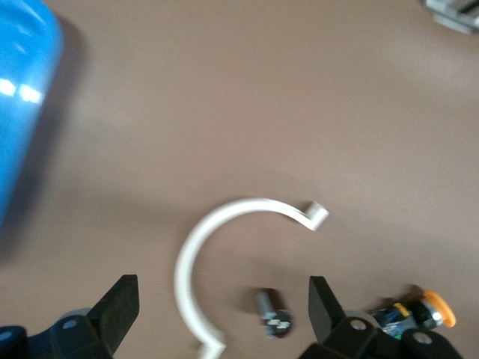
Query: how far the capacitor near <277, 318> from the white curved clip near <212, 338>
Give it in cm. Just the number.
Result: 7.3
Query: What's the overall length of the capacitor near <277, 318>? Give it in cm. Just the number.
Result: 5.4
